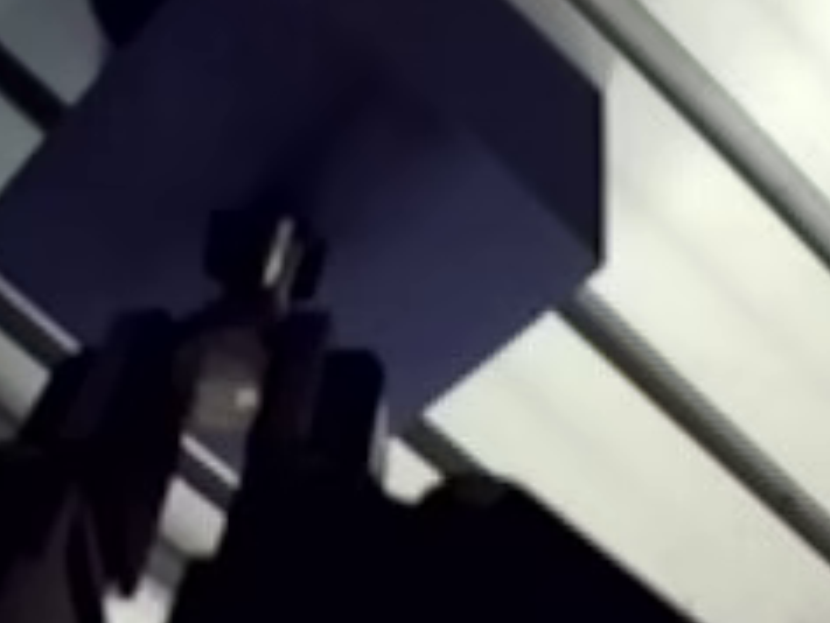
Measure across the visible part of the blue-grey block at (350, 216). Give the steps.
Physical span ≈ 7.2 cm
Opposite edges: (142, 35), (499, 345)
Apparent span = sqrt((499 - 142)^2 + (345 - 35)^2) = 473 px
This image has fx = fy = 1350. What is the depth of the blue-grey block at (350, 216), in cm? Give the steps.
Distance = focal length * physical span / apparent span = 1350 * 7.2 / 473 = 20.5 cm
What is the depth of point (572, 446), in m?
0.302
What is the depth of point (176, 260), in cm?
20.8
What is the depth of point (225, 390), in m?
0.174
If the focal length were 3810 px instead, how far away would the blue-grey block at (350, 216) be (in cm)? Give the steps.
Distance = focal length * physical span / apparent span = 3810 * 7.2 / 473 = 58.0 cm
